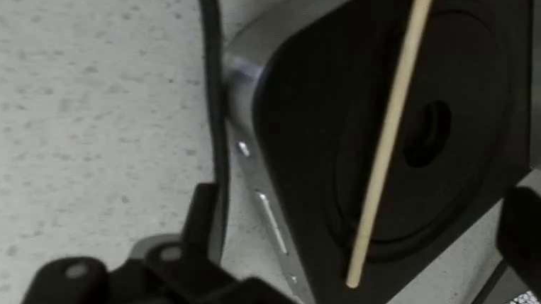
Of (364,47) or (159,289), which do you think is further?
(364,47)

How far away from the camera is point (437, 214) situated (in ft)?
0.958

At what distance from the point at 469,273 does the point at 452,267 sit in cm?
3.2

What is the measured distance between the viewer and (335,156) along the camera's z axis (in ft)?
0.721

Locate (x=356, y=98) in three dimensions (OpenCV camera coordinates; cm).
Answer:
(3.5, -2.2, 21.3)

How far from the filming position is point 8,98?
0.172m

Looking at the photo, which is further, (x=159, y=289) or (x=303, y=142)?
(x=303, y=142)

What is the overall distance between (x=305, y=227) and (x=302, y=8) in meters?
0.092

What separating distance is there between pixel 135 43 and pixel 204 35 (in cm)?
2.6

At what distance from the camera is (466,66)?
0.254 metres

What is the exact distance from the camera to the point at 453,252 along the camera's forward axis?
0.388 meters

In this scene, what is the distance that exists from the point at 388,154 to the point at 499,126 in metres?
0.100

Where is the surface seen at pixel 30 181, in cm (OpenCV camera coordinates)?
(-8.7, 1.1, 18.7)

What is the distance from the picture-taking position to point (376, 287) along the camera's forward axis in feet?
0.906

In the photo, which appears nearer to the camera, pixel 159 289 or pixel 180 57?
pixel 159 289

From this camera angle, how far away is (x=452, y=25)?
23.6cm

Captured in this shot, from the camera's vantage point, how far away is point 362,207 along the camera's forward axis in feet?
0.791

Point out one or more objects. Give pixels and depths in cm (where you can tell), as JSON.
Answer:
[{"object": "thin pale wooden stick", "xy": [400, 89], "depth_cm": 21.8}, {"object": "black cord", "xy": [212, 27]}]
